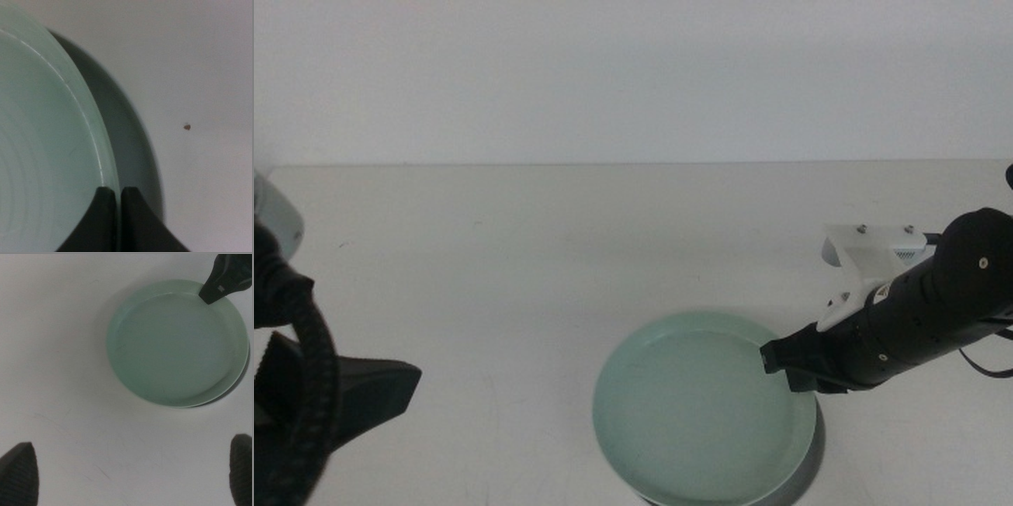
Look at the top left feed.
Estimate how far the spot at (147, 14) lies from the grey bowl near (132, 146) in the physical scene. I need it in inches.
2.5 inches
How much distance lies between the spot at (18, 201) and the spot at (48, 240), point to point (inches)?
0.8 inches
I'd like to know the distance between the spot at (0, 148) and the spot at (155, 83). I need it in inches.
3.0 inches
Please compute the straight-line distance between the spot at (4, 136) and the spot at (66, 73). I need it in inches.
1.7 inches
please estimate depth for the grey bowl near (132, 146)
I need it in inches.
5.8 inches
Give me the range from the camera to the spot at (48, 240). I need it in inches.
5.3 inches
